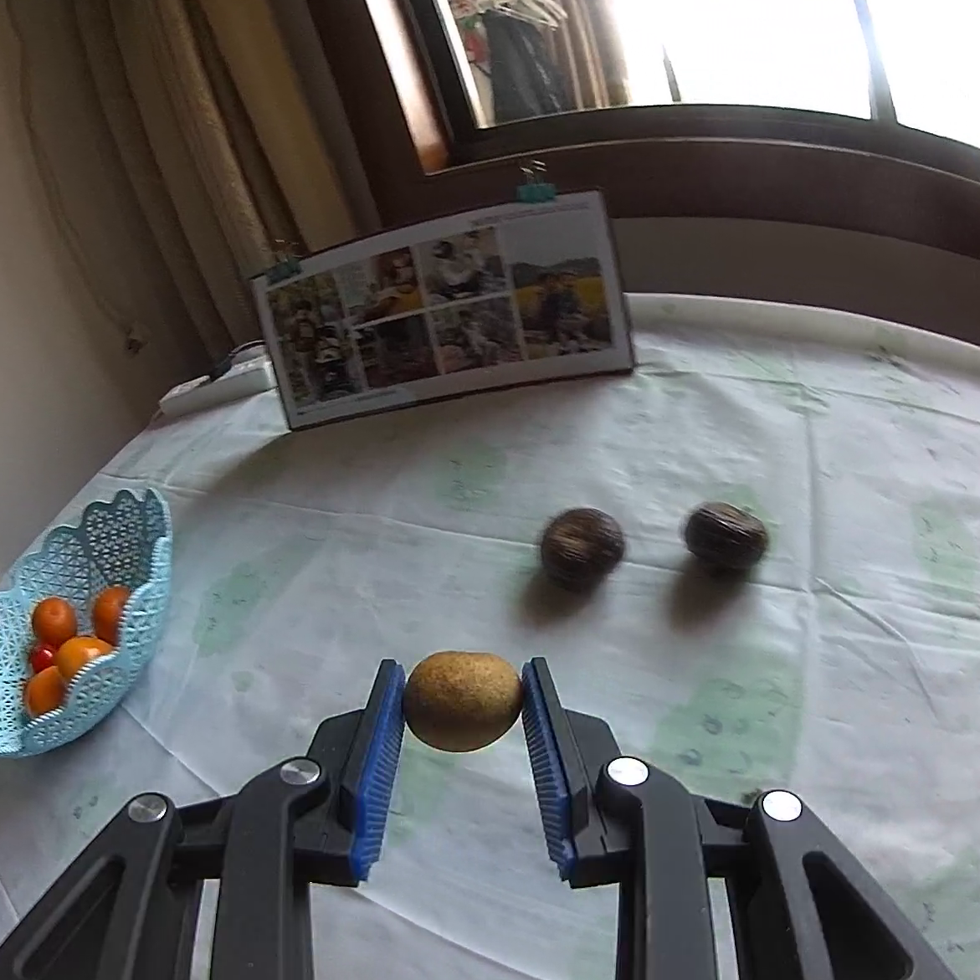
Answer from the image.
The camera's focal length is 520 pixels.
Judged by actual dimensions rather than image size, the smaller of the dark purple-brown wrinkled fruit at x=582, y=544 and the clipped photo board at x=507, y=295 is the dark purple-brown wrinkled fruit.
For the light blue lattice basket at x=121, y=540 to get to the clipped photo board at x=507, y=295, it must be dragged across the image to the right.
Given the location of the light blue lattice basket at x=121, y=540, the move that brings the dark purple-brown wrinkled fruit at x=582, y=544 there in camera terms is 30.3 centimeters to the left, 0.3 centimeters up and 10.4 centimeters forward.
Along the camera's depth axis, the dark purple-brown wrinkled fruit at x=582, y=544 relative to the clipped photo board at x=507, y=295 is closer.
